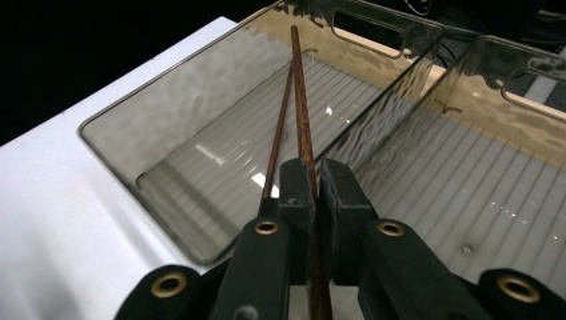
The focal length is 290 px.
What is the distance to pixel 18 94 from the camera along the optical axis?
1.204ft

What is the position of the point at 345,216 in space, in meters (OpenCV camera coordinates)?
(0.016, 0.014, 0.073)

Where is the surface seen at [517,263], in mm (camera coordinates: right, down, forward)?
(159, 70, 195)

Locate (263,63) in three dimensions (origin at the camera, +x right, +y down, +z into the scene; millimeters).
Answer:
(-21, -106, 317)

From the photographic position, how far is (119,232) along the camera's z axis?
24.0 cm

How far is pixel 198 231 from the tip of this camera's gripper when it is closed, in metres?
0.152

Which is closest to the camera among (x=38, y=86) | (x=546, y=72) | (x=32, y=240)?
(x=546, y=72)

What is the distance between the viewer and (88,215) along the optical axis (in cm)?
25.4

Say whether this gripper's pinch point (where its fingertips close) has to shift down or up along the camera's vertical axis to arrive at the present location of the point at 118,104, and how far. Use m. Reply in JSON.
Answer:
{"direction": "up", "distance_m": 0.049}

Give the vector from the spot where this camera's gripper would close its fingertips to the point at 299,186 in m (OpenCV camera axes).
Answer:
(-0.004, 0.001, -0.029)

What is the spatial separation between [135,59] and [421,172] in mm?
486

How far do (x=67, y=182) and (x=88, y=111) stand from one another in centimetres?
9.8

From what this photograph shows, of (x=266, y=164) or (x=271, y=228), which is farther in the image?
(x=266, y=164)

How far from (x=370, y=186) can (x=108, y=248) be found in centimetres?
21.5

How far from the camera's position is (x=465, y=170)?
9.47 inches

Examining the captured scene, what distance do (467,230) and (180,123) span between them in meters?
0.256

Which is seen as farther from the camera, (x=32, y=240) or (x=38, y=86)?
(x=38, y=86)

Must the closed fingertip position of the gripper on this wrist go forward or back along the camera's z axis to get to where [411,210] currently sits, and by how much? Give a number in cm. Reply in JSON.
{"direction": "forward", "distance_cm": 11.2}

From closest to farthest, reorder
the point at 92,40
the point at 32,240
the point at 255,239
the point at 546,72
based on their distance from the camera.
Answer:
the point at 255,239 < the point at 546,72 < the point at 32,240 < the point at 92,40

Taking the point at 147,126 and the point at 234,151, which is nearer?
the point at 147,126

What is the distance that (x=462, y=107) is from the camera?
0.270 m

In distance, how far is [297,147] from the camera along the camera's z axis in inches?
10.72

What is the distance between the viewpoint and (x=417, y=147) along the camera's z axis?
25.8 cm

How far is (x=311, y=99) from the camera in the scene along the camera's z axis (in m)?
0.306

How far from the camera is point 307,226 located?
0.243 feet

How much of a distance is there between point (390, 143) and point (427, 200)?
7.0 centimetres

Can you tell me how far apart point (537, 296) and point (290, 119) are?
252 mm
